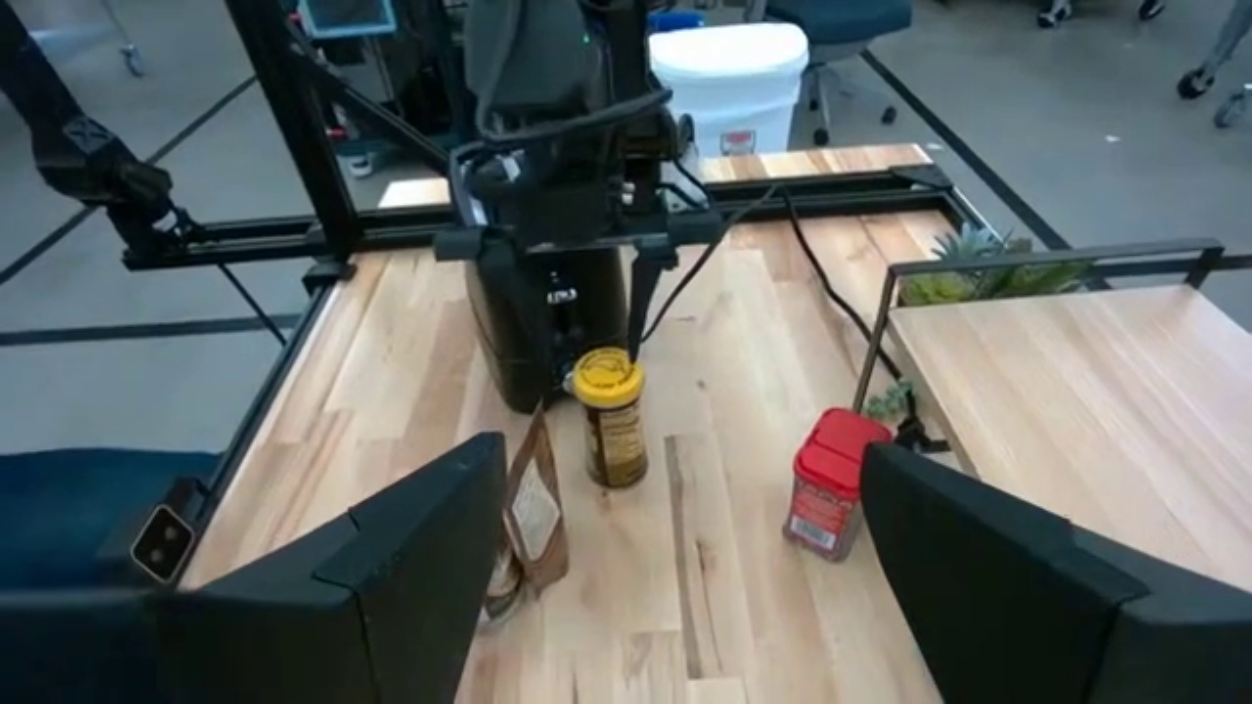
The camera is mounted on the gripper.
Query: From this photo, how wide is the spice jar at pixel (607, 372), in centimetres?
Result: Approximately 4 centimetres
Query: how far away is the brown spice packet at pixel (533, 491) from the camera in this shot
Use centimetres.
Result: Approximately 39 centimetres
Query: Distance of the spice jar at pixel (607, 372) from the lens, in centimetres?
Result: Approximately 43 centimetres
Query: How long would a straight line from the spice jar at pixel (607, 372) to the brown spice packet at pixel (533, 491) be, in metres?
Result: Approximately 0.10 metres
